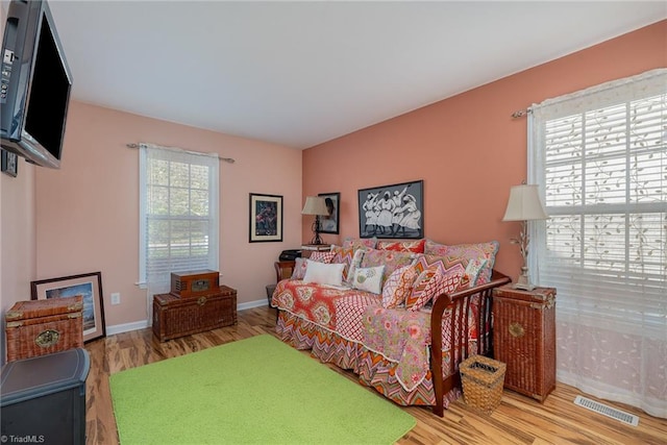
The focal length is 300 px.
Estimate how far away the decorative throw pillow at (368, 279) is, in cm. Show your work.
Edge pixels: (352, 279), (382, 279)
True size ≈ 28.3 cm
Size in pixels = 382 − 352 = 30 px
Depth = focal length × true size ÷ size in pixels = 300 × 28.3 ÷ 30 = 283.0 cm
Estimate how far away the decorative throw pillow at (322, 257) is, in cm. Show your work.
Edge pixels: (309, 257), (334, 257)
True size ≈ 28.7 cm
Size in pixels = 334 − 309 = 25 px
Depth = focal length × true size ÷ size in pixels = 300 × 28.7 ÷ 25 = 344.4 cm
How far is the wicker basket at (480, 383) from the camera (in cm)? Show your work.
Edge pixels: (482, 355), (483, 412)
True size ≈ 36.5 cm
Size in pixels = √((483 − 482)² + (412 − 355)²) = 57 px
Depth = focal length × true size ÷ size in pixels = 300 × 36.5 ÷ 57 = 192.1 cm
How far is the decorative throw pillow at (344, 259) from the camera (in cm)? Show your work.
Edge pixels: (352, 247), (343, 280)
True size ≈ 38.2 cm
Size in pixels = √((352 − 343)² + (280 − 247)²) = 34 px
Depth = focal length × true size ÷ size in pixels = 300 × 38.2 ÷ 34 = 337.1 cm
